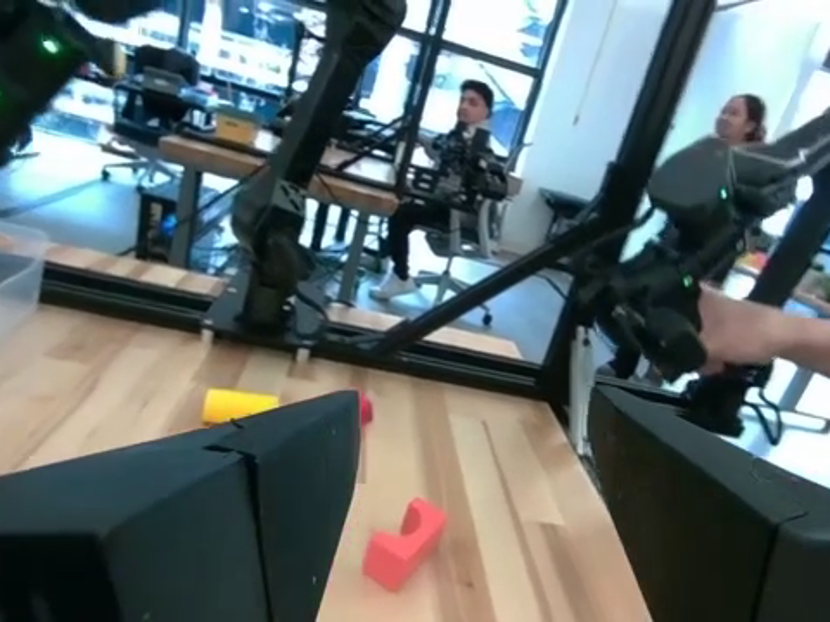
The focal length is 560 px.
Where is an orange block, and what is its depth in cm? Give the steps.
Pixel: (400, 552)
Opposite edges: (372, 578), (435, 506)
Size in the image = sqrt((435 - 372)^2 + (578 - 506)^2) = 96 px
Real size ≈ 6.7 cm
Distance from the camera = focal length * real size / size in the image = 560 * 6.7 / 96 = 39.1 cm
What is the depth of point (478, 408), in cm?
64.9
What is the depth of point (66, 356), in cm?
52.2
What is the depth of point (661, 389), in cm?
79.2
